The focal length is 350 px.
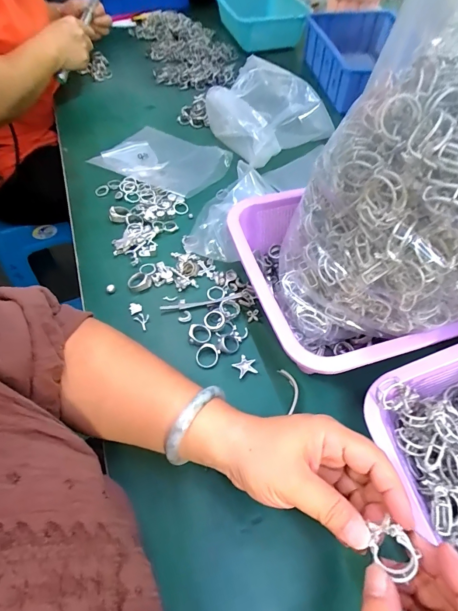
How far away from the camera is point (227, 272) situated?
43.2cm

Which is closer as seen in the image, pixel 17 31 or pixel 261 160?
pixel 261 160

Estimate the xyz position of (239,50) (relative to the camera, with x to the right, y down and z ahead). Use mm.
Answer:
(26, -620, 844)

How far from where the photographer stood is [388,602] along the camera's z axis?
7.34 inches

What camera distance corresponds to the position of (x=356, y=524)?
20.9cm

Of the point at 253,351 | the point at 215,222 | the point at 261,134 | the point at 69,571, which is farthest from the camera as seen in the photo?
the point at 261,134

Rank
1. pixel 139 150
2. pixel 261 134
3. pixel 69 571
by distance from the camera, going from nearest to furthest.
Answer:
pixel 69 571 → pixel 261 134 → pixel 139 150

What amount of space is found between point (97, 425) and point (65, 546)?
0.11 metres

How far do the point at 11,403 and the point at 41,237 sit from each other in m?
0.78

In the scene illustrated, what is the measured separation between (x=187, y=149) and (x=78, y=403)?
0.46 metres

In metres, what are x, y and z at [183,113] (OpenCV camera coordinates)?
(-0.083, -0.356, 0.643)

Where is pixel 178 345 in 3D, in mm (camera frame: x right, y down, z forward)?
(-53, 43, 374)

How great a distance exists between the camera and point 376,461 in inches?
8.59

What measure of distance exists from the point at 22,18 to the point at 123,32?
420 mm

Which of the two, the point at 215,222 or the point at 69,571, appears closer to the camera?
the point at 69,571

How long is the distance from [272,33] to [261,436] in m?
0.93

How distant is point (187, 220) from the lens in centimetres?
49.6

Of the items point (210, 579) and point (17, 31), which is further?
point (17, 31)

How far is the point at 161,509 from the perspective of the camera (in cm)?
28.3

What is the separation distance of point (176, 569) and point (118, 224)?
0.40 m

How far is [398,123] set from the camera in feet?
0.69

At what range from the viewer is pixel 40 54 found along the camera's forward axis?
605mm

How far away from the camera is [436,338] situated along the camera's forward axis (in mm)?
295
